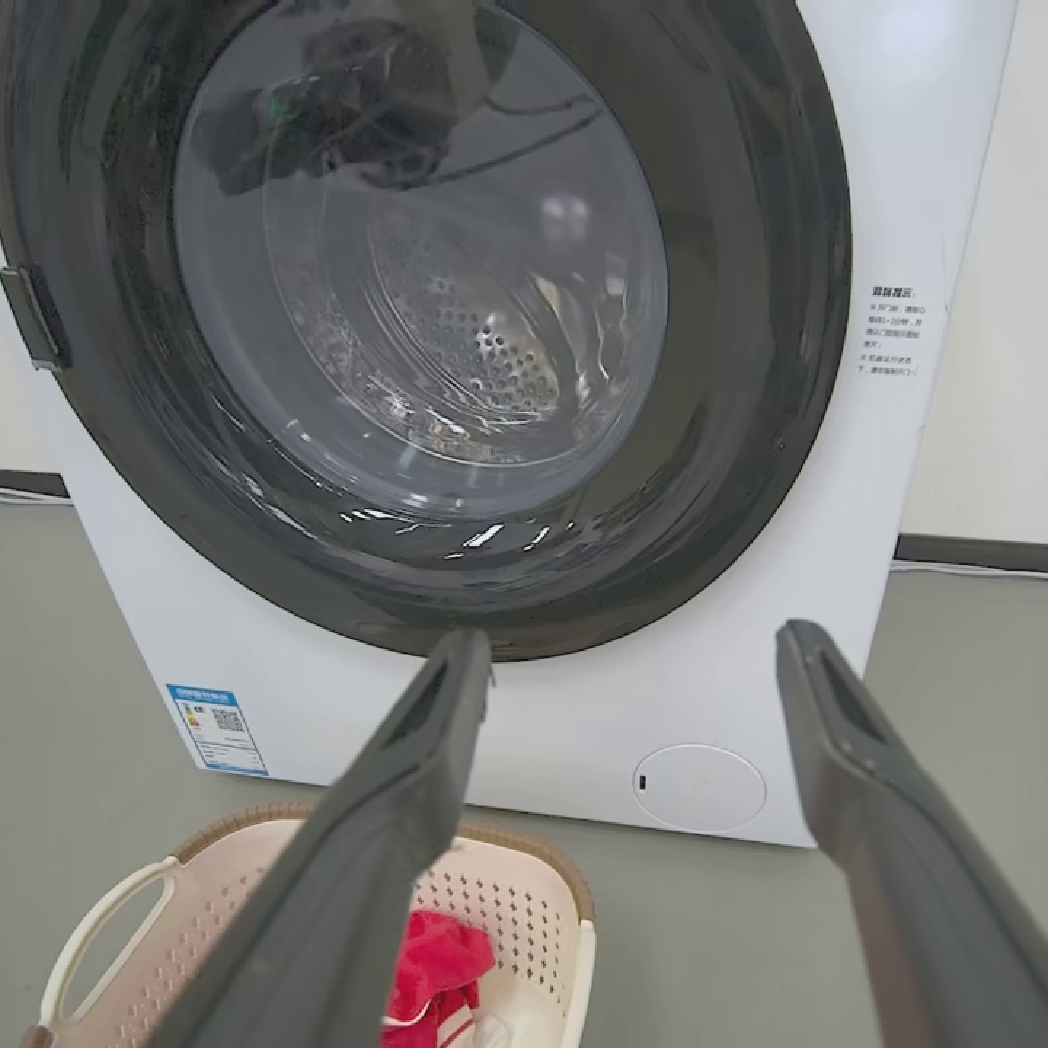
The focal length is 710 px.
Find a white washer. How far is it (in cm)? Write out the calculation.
Location: (302, 172)
Edge pixels: (2, 308), (921, 425)
Span in the image = √((921 − 2)² + (425 − 308)²) = 926 px
Real span ≈ 55.6 cm
Distance = focal length × real span / span in the image = 710 × 55.6 / 926 = 42.6 cm
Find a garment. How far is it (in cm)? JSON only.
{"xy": [443, 962], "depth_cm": 46.9}
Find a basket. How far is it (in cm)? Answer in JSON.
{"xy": [501, 882], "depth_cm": 50.3}
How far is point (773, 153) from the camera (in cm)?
33.2
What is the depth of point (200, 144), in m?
0.392
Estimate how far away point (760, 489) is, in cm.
42.5
